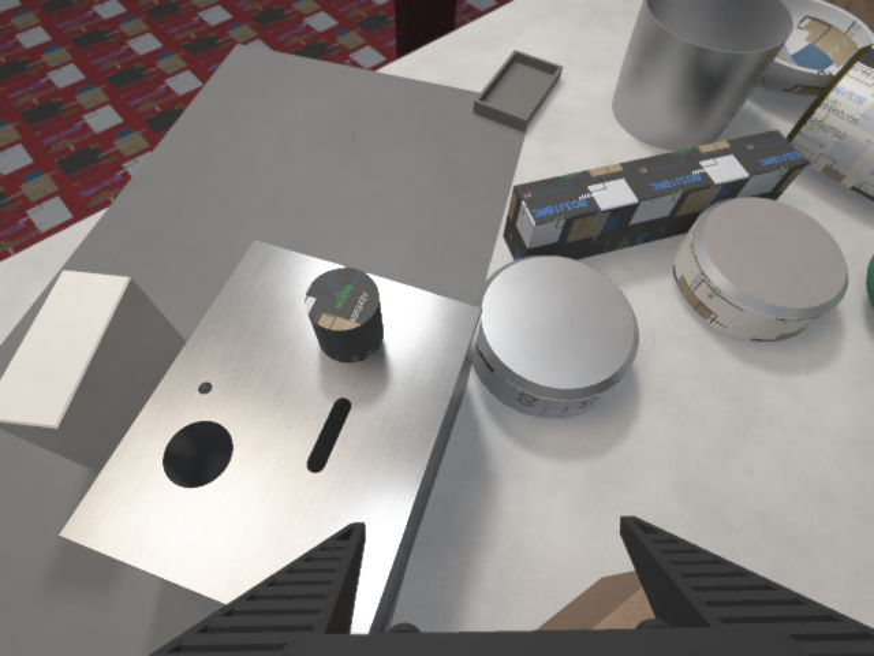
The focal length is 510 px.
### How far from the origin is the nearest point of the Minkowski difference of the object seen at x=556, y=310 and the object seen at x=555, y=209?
10 mm

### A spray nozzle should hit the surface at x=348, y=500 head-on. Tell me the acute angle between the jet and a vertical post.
0°

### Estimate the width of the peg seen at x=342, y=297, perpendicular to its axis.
26 mm

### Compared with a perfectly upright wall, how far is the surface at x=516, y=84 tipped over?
90°

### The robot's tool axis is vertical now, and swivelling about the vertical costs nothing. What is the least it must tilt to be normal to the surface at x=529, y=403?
90°

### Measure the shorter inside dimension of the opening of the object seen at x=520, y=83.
37 mm

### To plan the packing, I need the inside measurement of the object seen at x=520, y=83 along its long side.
67 mm

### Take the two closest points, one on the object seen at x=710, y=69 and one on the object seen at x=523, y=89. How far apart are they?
43 mm

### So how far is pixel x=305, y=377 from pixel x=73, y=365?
91 mm

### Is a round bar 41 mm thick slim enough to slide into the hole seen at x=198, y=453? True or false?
False

